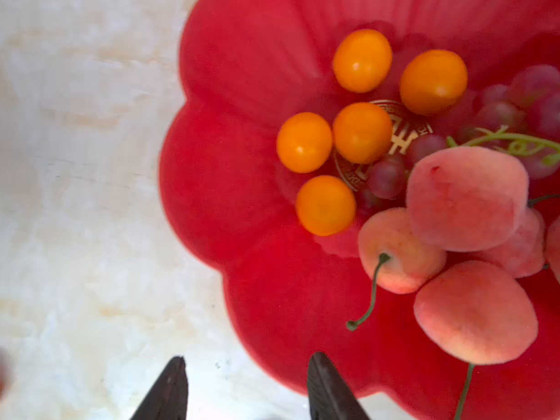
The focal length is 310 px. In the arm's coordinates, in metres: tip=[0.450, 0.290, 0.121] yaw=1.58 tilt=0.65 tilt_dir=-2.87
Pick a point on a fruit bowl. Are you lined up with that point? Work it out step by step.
Fruit bowl: pixel (223, 56)
Where the gripper would land if it went straight down: (267, 325)
Offset right in the picture ≈ -0.024 m
Offset up in the picture ≈ 0.137 m
Picture right, in the arm's axes = (cos(yaw), sin(yaw)) = (cos(1.58), sin(1.58)) = (-0.009, 1.000)
Picture up, in the arm's axes = (-sin(yaw), cos(yaw)) = (-1.000, -0.009)
Move = offset right × picture right + offset up × picture up = -0.024 × (-0.009, 1.000) + 0.137 × (-1.000, -0.009) = (-0.137, -0.025) m
Goal = tip + move = (0.450, 0.290) + (-0.137, -0.025) = (0.313, 0.265) m
Length of the move = √((-0.137)² + (-0.025)²) = 0.139 m
Lined up (within 0.02 m)? 0.139 ≥ 0.02, so no
